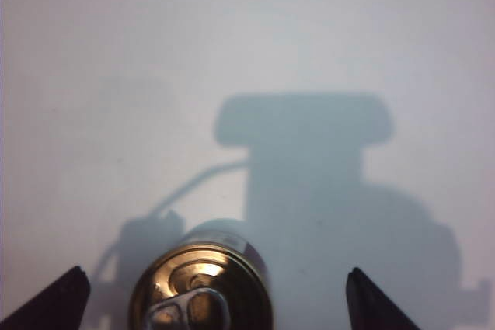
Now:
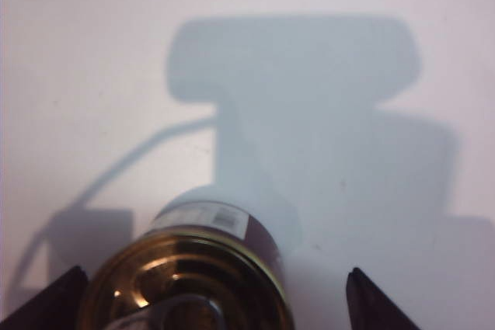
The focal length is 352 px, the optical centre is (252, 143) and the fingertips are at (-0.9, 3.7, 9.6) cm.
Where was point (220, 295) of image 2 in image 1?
[226, 291]
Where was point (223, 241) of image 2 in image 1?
[230, 252]
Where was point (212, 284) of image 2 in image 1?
[222, 283]
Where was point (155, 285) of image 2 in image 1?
[183, 281]
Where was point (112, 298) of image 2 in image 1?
[154, 289]
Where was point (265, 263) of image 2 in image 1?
[258, 270]
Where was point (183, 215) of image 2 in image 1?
[202, 237]
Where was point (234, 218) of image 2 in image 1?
[236, 241]
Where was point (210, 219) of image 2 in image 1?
[221, 240]
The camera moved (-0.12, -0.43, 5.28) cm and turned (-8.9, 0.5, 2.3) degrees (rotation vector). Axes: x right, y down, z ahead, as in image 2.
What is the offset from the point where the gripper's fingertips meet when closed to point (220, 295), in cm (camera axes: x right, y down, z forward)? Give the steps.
Same point in image 1: (226, 291)
Lens distortion: small
With the camera's turn undone = (226, 291) rotated by (8.9, -0.5, -2.3) degrees = (229, 231)
Disparity in y = 231 - 295 = -64 px
Pixels from centre = 231 - 143 = 88 px
Depth = (focal length * move down - pixels from centre * move ahead) / disparity = (352 * (-0.43) - 88 * 5.28) / (-64) = (-151.36 - 464.64) / (-64) = -616 / (-64) = 9.6 cm
Right of the camera = (x - centre x) * depth / focal length = (220 - 252) * 9.6 / 352 = -0.9 cm
Down from the camera = (y - centre y) * depth / focal length = (295 - 143) * 9.6 / 352 = 4.1 cm
From the fingertips = (right, down, depth) - fingertips = (-0.9, 4.1, 9.6) - (-0.9, 3.7, 9.6) = (0.0, 0.4, 0.0) cm
Is that point where the fingertips would close? yes
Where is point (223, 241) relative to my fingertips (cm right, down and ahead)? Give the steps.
Same point in image 1: (230, 252)
Lens distortion: small
With the camera's turn undone = (230, 252) rotated by (8.9, -0.5, -2.3) degrees = (231, 195)
Disparity in y = 195 - 241 = -46 px
Pixels from centre = 195 - 143 = 52 px
Depth = (focal length * move down - pixels from centre * move ahead) / disparity = (352 * (-0.43) - 52 * 5.28) / (-46) = (-151.36 - 274.56) / (-46) = -425.92 / (-46) = 9.3 cm
Right of the camera = (x - centre x) * depth / focal length = (223 - 252) * 9.3 / 352 = -0.8 cm
Down from the camera = (y - centre y) * depth / focal length = (241 - 143) * 9.3 / 352 = 2.6 cm
From the fingertips = (right, down, depth) - fingertips = (-0.8, 2.6, 9.3) - (-0.9, 3.7, 9.6) = (0.1, -1.1, -0.3) cm
Is that point where the fingertips would close? maybe
